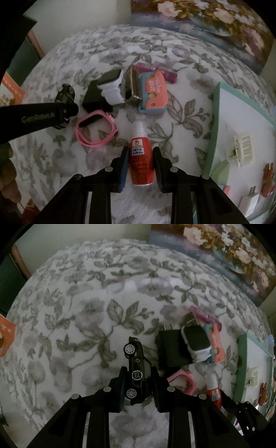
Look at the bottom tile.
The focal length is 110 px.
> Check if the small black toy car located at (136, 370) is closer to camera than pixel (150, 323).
yes
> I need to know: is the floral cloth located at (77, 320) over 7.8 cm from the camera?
yes
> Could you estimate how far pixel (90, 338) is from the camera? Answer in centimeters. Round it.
16 cm.
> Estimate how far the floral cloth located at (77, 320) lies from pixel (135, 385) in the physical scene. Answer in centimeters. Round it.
The distance is about 15 cm.
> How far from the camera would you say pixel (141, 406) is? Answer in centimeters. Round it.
Maybe 13 cm.
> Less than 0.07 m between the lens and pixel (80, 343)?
no
